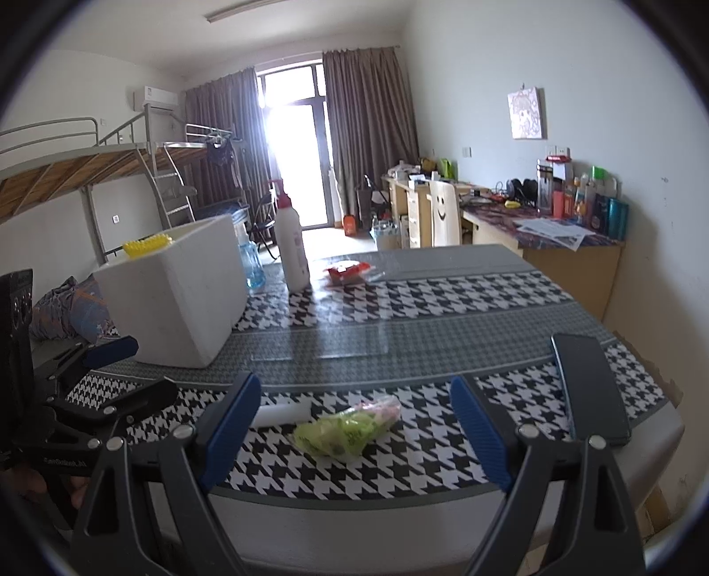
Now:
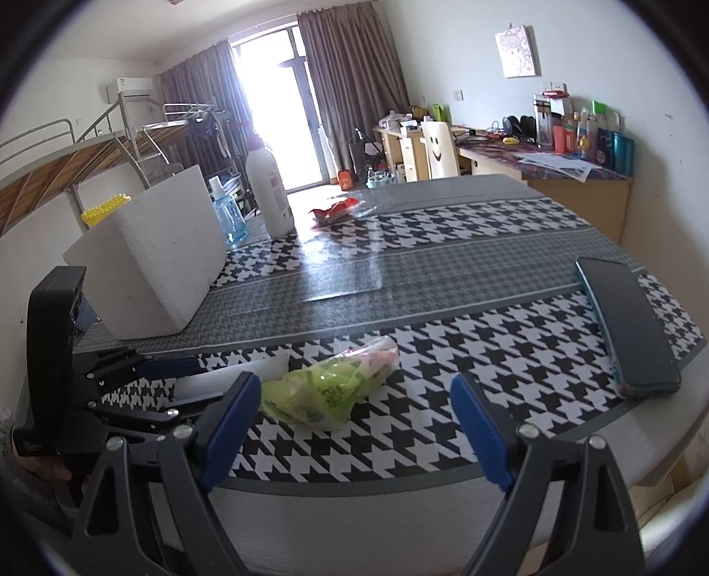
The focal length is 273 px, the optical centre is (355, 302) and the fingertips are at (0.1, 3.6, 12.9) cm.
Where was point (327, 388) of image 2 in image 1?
[351, 431]
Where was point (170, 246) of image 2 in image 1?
[204, 290]
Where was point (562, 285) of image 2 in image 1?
[537, 357]
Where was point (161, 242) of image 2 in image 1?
[196, 285]
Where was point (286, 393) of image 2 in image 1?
[317, 433]
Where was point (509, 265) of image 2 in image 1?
[494, 339]
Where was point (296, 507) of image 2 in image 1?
[317, 517]
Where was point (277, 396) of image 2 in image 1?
[310, 434]
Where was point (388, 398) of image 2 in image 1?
[390, 441]
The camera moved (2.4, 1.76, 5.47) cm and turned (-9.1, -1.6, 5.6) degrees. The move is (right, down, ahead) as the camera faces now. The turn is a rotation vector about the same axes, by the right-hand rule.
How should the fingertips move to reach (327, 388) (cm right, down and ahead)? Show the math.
Match in image 1: (351, 431)
Lens distortion: small
With the camera's turn undone = (351, 431) rotated by (9.1, 1.6, -5.6) degrees = (368, 381)
Shift in x = 368 - 327 = 41 px
Pixels from centre = 368 - 355 = 13 px
Depth = (focal length * move right - pixels from centre * move ahead) / shift = (273 * 2.4 - 13 * 5.47) / 41 = (655.2 - 71.11) / 41 = 584.09 / 41 = 14.2 cm
Right of the camera ~ -1.5 cm
Down from the camera ~ 4.7 cm
Offset = (right, down, depth) - fingertips = (-1.5, 4.7, 14.2) - (0.1, 3.6, 12.9) = (-1.6, 1.1, 1.3) cm
Between the fingers? maybe
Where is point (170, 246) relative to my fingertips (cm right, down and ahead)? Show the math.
Match in image 1: (204, 290)
Lens distortion: too large to triangulate
Depth ~ 24.9 cm
Right of the camera ~ -20.7 cm
Down from the camera ~ -6.2 cm
Offset = (right, down, depth) - fingertips = (-20.7, -6.2, 24.9) - (0.1, 3.6, 12.9) = (-20.8, -9.8, 12.0) cm
Between the fingers? no
